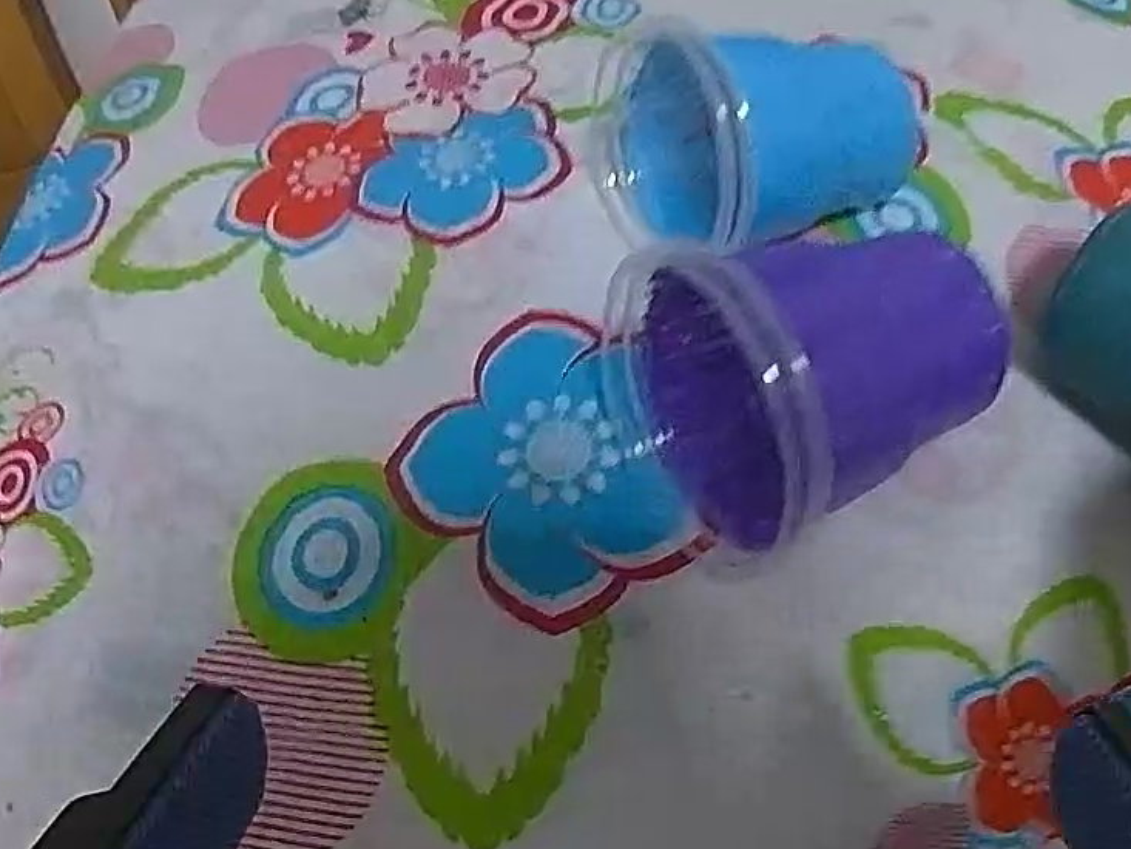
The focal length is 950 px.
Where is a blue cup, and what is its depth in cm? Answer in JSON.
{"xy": [732, 142], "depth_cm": 23.7}
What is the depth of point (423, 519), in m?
0.240
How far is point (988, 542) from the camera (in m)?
0.236
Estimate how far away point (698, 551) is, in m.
0.235
